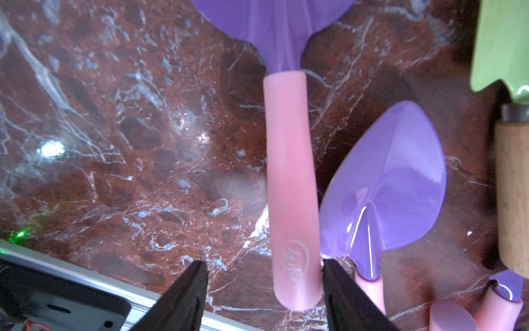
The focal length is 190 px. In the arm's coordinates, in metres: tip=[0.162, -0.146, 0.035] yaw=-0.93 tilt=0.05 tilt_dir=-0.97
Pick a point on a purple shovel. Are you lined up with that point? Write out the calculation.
Purple shovel: at (384, 194)
Going straight down, the gripper lands at: (261, 226)
Gap right in the picture ≈ 0.066 m
Gap up in the picture ≈ 0.028 m
Picture right, in the arm's axes = (cos(yaw), sin(yaw)) = (cos(-0.93), sin(-0.93)) = (0.598, -0.802)
Picture up, in the arm's axes = (-sin(yaw), cos(yaw)) = (0.802, 0.598)
Move = gap right × picture right + gap up × picture up = 0.066 × (0.598, -0.802) + 0.028 × (0.802, 0.598) = (0.062, -0.036) m
New position = tip + move = (0.162, -0.146) + (0.062, -0.036) = (0.224, -0.182) m
Length of the move = √(0.062² + (-0.036)²) = 0.072 m
Lined up (within 0.02 m)? 0.072 ≥ 0.02, so no
